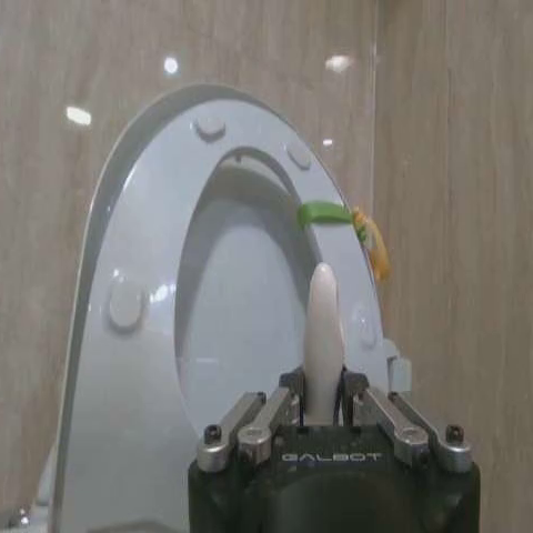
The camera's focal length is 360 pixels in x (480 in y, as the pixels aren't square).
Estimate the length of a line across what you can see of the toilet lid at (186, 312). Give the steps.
Physical size ≈ 35.6 cm
Edge pixels: (76, 302), (380, 330)
Size in pixels = sqrt((380 - 76)^2 + (330 - 302)^2) = 305 px
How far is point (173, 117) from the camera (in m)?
0.456
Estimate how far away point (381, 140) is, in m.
1.040
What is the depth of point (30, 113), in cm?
63.5
